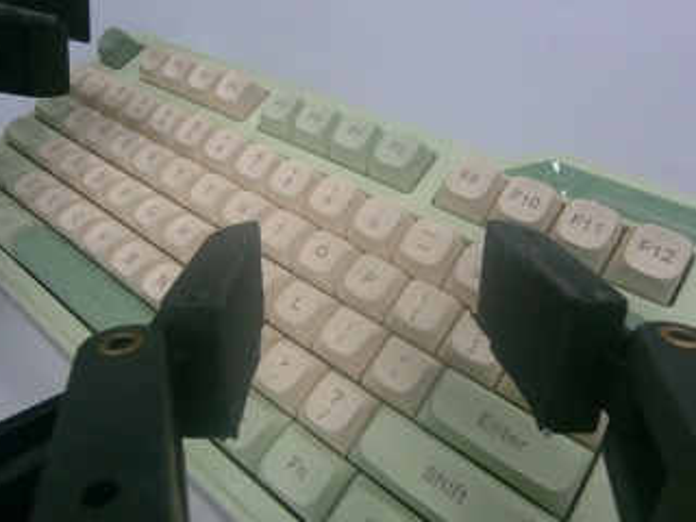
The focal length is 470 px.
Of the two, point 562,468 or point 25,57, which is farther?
point 25,57

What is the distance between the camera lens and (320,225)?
16.6 cm

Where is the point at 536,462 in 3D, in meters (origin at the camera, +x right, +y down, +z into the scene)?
(0.045, 0.048, 0.114)

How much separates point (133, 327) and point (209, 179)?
118 millimetres

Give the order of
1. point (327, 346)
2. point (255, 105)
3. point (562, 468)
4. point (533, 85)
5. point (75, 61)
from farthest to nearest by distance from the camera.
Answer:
1. point (75, 61)
2. point (533, 85)
3. point (255, 105)
4. point (327, 346)
5. point (562, 468)

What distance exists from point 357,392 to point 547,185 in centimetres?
8.4

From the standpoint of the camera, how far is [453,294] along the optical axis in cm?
14.3

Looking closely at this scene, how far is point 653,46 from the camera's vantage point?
0.231m

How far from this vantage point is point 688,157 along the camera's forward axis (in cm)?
19.2

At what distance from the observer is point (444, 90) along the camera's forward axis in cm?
23.9

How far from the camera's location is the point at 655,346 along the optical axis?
0.220 feet

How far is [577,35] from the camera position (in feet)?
0.801

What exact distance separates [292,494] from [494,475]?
51mm

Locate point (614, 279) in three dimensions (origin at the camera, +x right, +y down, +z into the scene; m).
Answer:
(0.075, 0.005, 0.134)

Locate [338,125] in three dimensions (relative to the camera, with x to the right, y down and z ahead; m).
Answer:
(-0.004, -0.052, 0.182)

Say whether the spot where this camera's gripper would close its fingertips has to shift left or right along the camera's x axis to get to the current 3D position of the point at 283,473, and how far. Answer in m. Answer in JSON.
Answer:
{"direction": "left", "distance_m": 0.023}

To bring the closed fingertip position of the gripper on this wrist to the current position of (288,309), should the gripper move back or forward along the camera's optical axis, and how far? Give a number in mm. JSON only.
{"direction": "forward", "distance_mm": 35}

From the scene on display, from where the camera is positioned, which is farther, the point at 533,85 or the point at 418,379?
the point at 533,85

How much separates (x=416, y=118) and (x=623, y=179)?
10.4 cm

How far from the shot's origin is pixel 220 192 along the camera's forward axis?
0.179m

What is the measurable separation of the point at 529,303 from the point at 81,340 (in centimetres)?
14.9

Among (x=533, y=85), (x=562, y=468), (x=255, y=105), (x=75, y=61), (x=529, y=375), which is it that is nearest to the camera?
(x=529, y=375)

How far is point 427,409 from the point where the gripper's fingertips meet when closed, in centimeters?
3.9

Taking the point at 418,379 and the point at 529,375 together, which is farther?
the point at 418,379

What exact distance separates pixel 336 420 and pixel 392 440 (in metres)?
0.016

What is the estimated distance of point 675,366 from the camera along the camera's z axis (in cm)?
6.4

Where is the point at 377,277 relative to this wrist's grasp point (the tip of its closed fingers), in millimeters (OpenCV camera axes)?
(2, -1, 35)
